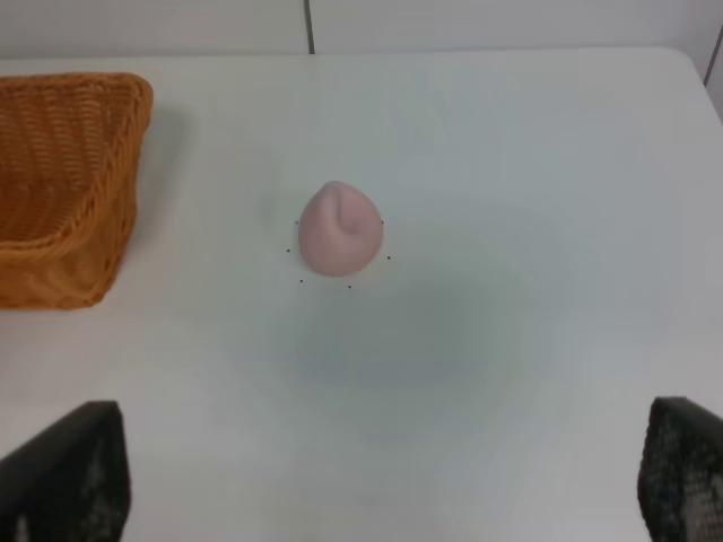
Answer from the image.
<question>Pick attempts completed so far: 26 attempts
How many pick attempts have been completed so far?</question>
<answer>So far, 26 attempts have been completed.</answer>
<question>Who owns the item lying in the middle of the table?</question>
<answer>The photo doesn't show who owns it, so I can't tell.</answer>
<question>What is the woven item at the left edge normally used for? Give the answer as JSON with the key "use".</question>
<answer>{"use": "holding or carrying things"}</answer>
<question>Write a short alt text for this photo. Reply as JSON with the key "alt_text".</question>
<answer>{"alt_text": "A view from above of a pale tabletop with a woven basket, a small rounded object and dark gripper tips at the lower corners."}</answer>
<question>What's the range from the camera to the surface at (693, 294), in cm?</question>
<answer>48.1 cm</answer>
